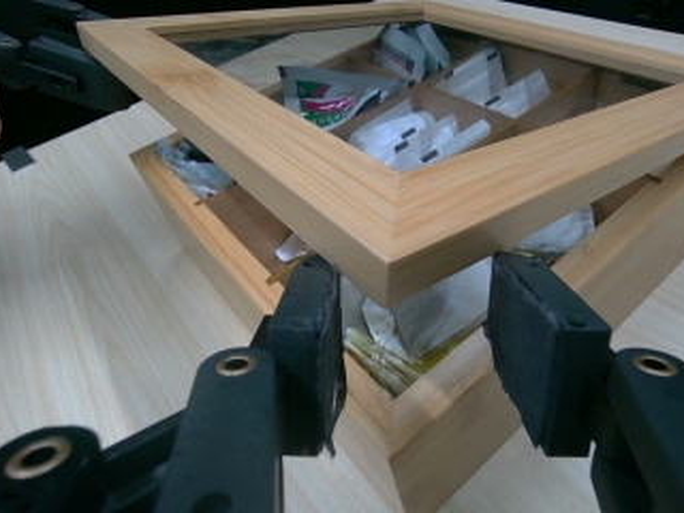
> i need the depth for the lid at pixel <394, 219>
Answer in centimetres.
8.5 cm
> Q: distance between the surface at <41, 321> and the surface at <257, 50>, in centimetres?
20.9 cm
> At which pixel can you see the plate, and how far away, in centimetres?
not found
